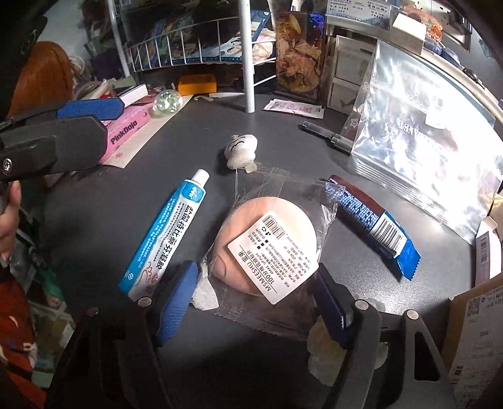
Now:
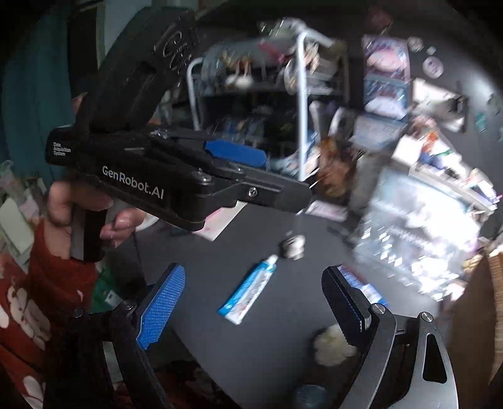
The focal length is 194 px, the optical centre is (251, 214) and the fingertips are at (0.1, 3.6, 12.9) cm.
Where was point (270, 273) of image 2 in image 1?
[197, 205]
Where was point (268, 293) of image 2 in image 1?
[191, 240]
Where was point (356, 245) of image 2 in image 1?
[353, 147]
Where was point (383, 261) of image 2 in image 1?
[397, 173]
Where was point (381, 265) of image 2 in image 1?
[395, 179]
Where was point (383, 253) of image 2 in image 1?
[395, 160]
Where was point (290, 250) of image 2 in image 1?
[235, 157]
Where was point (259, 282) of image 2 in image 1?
[177, 224]
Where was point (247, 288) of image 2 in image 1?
[157, 236]
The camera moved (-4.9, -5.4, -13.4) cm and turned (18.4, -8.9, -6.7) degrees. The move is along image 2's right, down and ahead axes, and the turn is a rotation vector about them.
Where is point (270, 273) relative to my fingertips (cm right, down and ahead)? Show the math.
Match in image 1: (197, 205)
Lens distortion: small
Without the rotation = (197, 205) rotated by (-18.4, 8.9, 6.7) degrees = (225, 263)
Disparity in x = 225 - 270 = -45 px
Pixels from centre = 225 - 251 = -26 px
Depth = (focal length · move right - pixels from centre · move ahead) / disparity = (194 · (-4.9) - (-26) · (-13.4)) / (-45) = (-950.6 - 348.4) / (-45) = -1299 / (-45) = 28.9 cm
Right of the camera ≈ 3.0 cm
Down from the camera ≈ 9.1 cm
From the fingertips = (right, down, depth) - fingertips = (3.0, 9.1, 28.9) - (0.1, 3.6, 12.9) = (2.9, 5.5, 16.0) cm
Is that point where the fingertips would close? no
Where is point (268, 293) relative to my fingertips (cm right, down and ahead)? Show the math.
Match in image 1: (191, 240)
Lens distortion: small
Without the rotation = (191, 240) rotated by (-18.4, 8.9, 6.7) degrees = (212, 300)
Disparity in x = 212 - 268 = -56 px
Pixels from centre = 212 - 251 = -39 px
Depth = (focal length · move right - pixels from centre · move ahead) / disparity = (194 · (-4.9) - (-39) · (-13.4)) / (-56) = (-950.6 - 522.6) / (-56) = -1473.2 / (-56) = 26.3 cm
Right of the camera ≈ 2.5 cm
Down from the camera ≈ 11.3 cm
From the fingertips = (right, down, depth) - fingertips = (2.5, 11.3, 26.3) - (0.1, 3.6, 12.9) = (2.4, 7.7, 13.4) cm
Is that point where the fingertips would close? no
